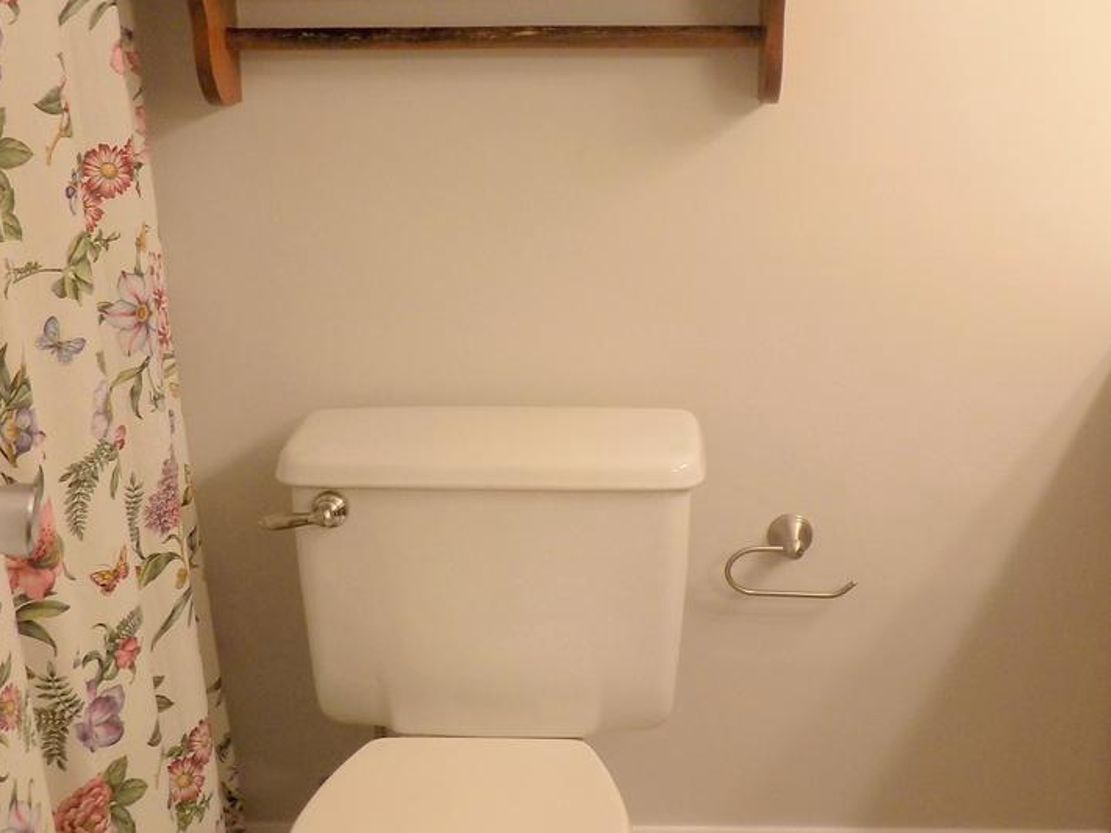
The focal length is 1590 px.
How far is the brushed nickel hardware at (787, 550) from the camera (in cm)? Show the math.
Opposite edges: (723, 582), (856, 582)
Actual size ≈ 16.5 cm
Size in the image = 856 - 723 = 133 px
Distance = focal length × actual size / size in the image = 1590 × 16.5 / 133 = 197.3 cm
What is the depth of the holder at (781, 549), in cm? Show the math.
Opposite edges: (723, 582), (856, 583)
Actual size ≈ 16.5 cm
Size in the image = √((856 - 723)² + (583 - 582)²) = 133 px
Distance = focal length × actual size / size in the image = 1590 × 16.5 / 133 = 197.3 cm
